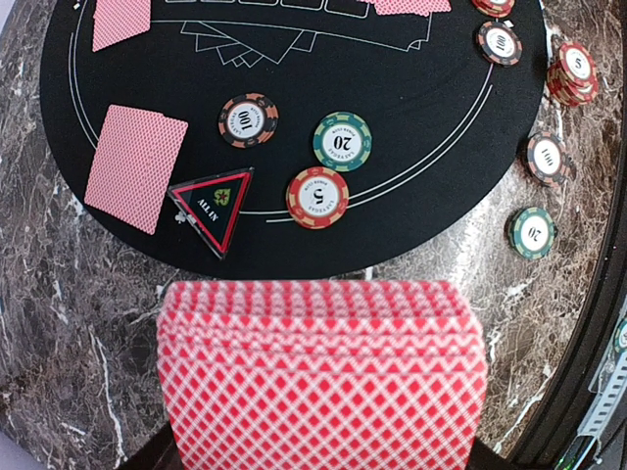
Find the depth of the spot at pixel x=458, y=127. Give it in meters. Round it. I'd say 0.22 m.
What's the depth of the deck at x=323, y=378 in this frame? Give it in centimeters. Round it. 5 cm from the camera.
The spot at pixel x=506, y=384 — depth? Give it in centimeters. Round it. About 24 cm from the camera.
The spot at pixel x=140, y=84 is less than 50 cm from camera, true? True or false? true
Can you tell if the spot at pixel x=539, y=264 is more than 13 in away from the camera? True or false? false
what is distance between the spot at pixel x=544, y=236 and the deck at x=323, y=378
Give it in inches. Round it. About 10 in apart.
